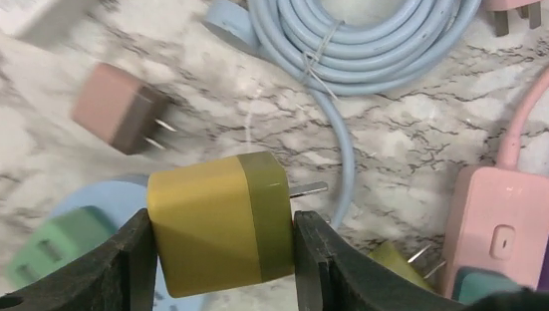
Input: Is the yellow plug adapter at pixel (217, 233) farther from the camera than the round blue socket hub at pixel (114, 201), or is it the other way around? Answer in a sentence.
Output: Of the yellow plug adapter at pixel (217, 233) and the round blue socket hub at pixel (114, 201), the more remote from the camera is the round blue socket hub.
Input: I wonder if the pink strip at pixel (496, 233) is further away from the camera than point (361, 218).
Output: nope
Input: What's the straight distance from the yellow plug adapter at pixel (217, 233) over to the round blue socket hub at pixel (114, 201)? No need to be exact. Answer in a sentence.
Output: The round blue socket hub at pixel (114, 201) lies at a distance from the yellow plug adapter at pixel (217, 233) of about 5 inches.
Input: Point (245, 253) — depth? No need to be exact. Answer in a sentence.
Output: Seen from the camera, point (245, 253) lies at a depth of 5 inches.
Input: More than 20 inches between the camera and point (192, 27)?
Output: nope
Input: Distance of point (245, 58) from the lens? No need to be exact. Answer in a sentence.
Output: In this image, the depth of point (245, 58) is roughly 10 inches.
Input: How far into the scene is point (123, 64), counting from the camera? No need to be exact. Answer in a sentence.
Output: Seen from the camera, point (123, 64) lies at a depth of 11 inches.
